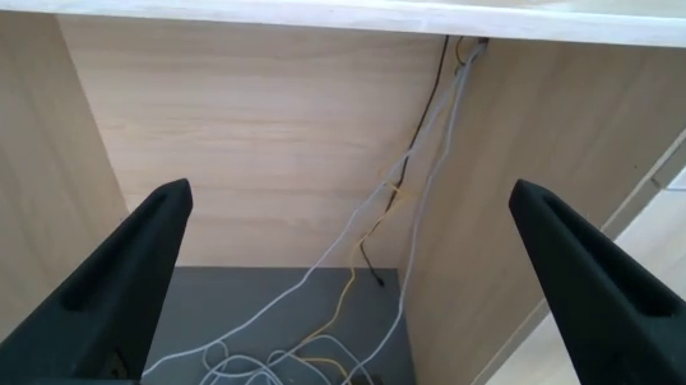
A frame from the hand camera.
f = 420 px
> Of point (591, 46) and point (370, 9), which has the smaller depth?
point (370, 9)
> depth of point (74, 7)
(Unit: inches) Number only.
10
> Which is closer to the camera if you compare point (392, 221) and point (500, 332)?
point (500, 332)
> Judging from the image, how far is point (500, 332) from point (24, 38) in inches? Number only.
34
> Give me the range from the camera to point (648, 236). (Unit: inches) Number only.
19
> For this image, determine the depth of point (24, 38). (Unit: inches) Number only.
25
